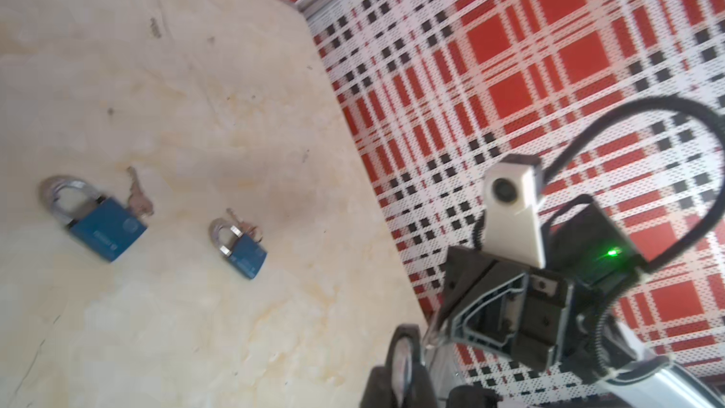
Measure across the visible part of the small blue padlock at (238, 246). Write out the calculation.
True size ~ 6.6 cm
Edge pixels: (212, 223), (261, 266)
Apparent size = sqrt((261 - 212)**2 + (266 - 223)**2) = 65 px
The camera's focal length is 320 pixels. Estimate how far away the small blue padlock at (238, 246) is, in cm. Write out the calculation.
Distance = focal length * true size / apparent size = 320 * 6.6 / 65 = 32.5 cm
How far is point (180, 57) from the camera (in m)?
0.377
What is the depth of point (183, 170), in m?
0.333
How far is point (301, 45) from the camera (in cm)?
65.2
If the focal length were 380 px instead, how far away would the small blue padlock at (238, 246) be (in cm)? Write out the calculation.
Distance = focal length * true size / apparent size = 380 * 6.6 / 65 = 38.6 cm
